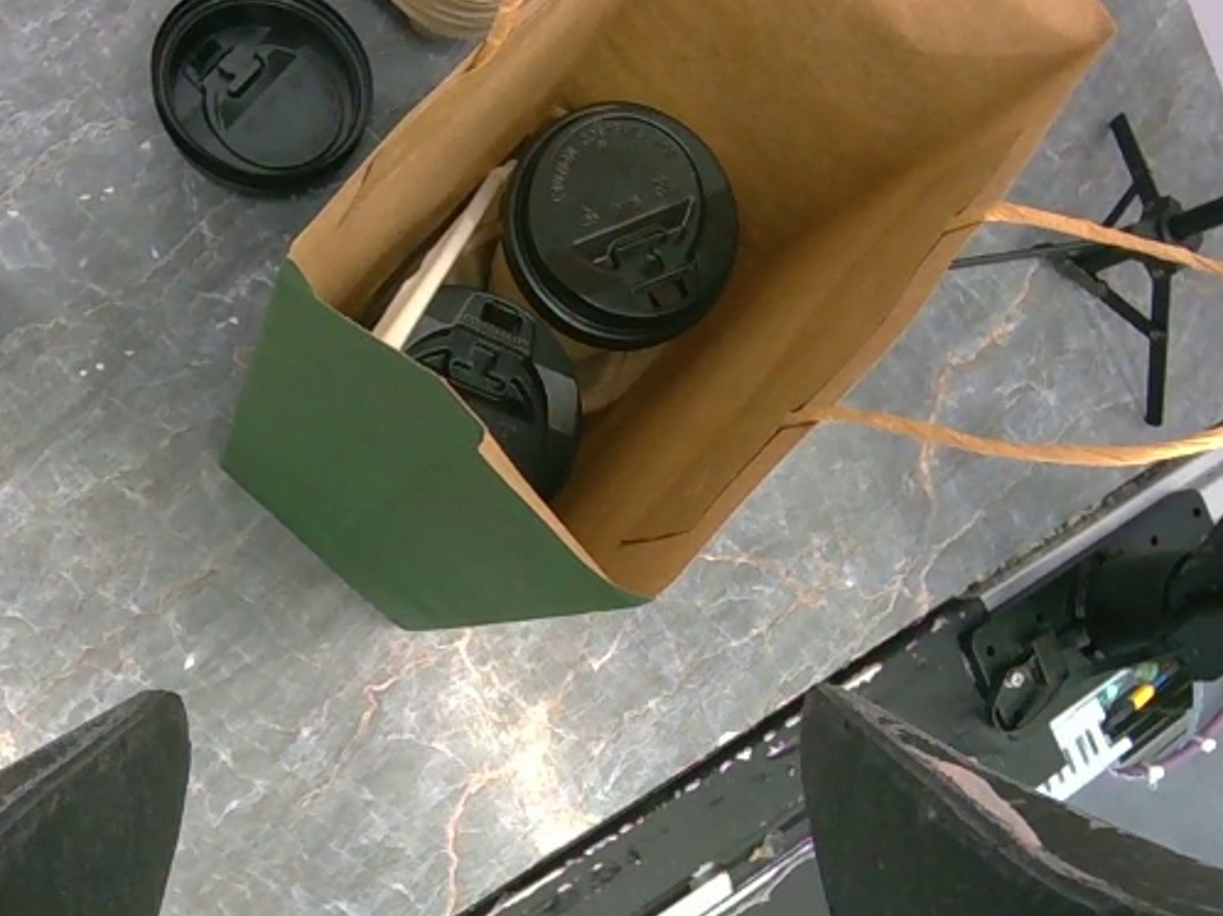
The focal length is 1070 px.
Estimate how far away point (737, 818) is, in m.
0.540
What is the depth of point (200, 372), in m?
0.467
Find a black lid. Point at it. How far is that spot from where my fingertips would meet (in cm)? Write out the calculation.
Where the fingertips would meet: pixel (489, 711), depth ~ 14.9 cm
Black lid: pixel (259, 52), depth ~ 46.4 cm
Ahead = object depth - fingertip depth = 46.4 - 14.9 = 31.5 cm
Right of the fingertips ~ -10.5 cm
Down from the fingertips ~ -25.0 cm
Straight-line distance = sqrt(ahead**2 + right**2 + down**2) = sqrt(31.5**2 + (-10.5)**2 + (-25.0)**2) = 41.6 cm
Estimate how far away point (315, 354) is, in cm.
25.4
